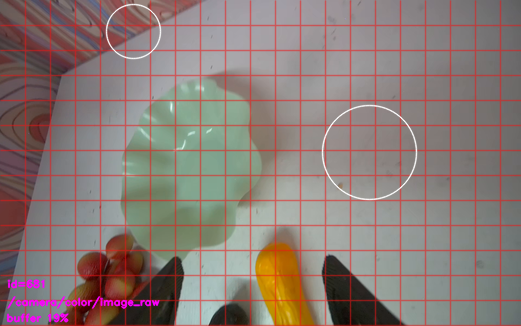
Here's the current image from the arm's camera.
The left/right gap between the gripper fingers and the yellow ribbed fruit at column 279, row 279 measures 0.030 metres right.
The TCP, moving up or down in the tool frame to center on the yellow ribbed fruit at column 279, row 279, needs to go 0.099 metres down.
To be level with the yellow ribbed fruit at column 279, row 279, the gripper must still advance 0.055 metres.
